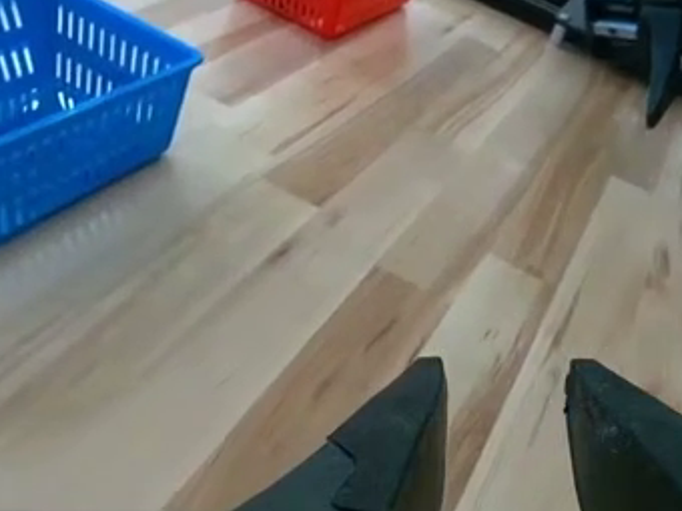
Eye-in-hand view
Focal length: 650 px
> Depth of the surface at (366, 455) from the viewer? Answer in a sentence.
The distance from the camera to the surface at (366, 455) is 2.8 inches.
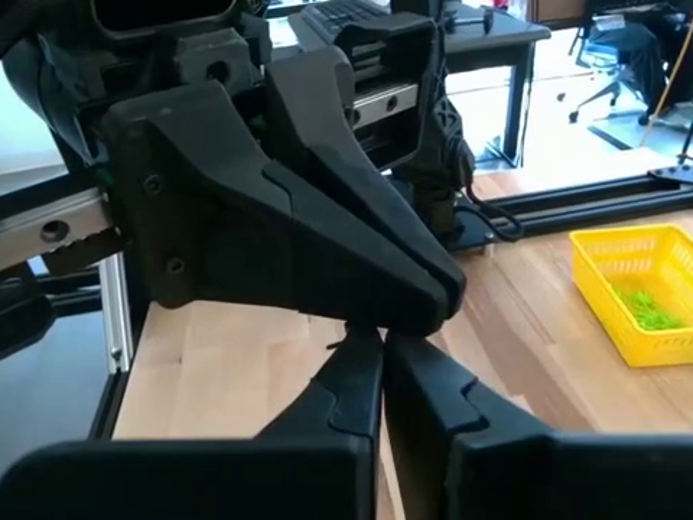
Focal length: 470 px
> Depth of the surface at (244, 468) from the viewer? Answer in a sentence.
The distance from the camera to the surface at (244, 468) is 1.4 inches.
